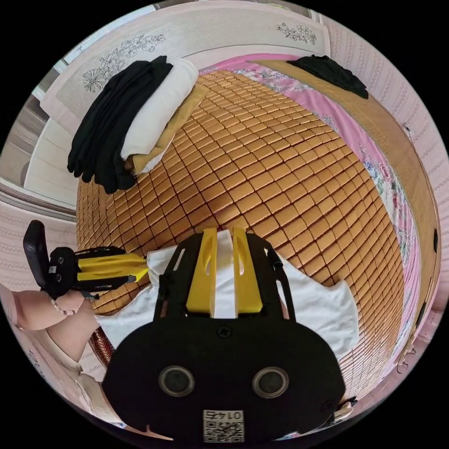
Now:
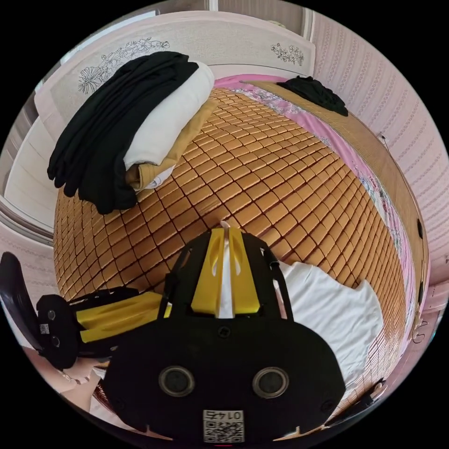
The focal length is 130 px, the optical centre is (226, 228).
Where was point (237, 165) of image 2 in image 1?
[215, 147]
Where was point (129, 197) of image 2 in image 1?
[127, 180]
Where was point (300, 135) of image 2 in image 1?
[294, 113]
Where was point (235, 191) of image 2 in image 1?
[207, 172]
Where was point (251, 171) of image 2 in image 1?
[225, 152]
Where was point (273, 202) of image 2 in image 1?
[239, 181]
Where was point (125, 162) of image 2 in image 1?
[121, 156]
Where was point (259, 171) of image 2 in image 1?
[235, 151]
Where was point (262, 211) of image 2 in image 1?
[226, 189]
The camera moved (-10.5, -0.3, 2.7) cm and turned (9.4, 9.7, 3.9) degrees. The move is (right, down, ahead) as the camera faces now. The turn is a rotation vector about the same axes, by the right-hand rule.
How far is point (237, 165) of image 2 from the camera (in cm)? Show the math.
Match in image 1: (215, 147)
Lens distortion: too large to triangulate
Depth by eye ~ 24.7 cm
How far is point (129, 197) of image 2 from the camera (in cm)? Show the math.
Match in image 1: (127, 180)
Lens distortion: too large to triangulate
Depth by eye ~ 18.2 cm
